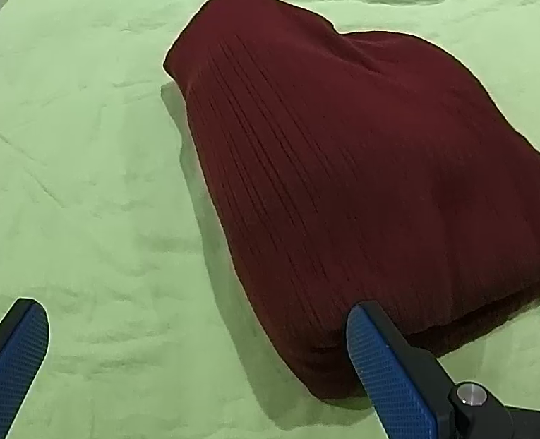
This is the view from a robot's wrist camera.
Estimate the camera's range to the surface at x=298, y=404. Answer in a sentence. In camera coordinates, the surface at x=298, y=404 has a depth of 21.8cm.
Estimate depth: the dark red ribbed garment at pixel x=361, y=164. Answer in a sentence. Don't guess: give null if it isn't shown. Seen from the camera, the dark red ribbed garment at pixel x=361, y=164 lies at a depth of 20.6cm.
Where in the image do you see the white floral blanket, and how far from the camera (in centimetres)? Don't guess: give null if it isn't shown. null
Check whether the camera can see a green sheet. Write 1 for yes and 0 for no. 1
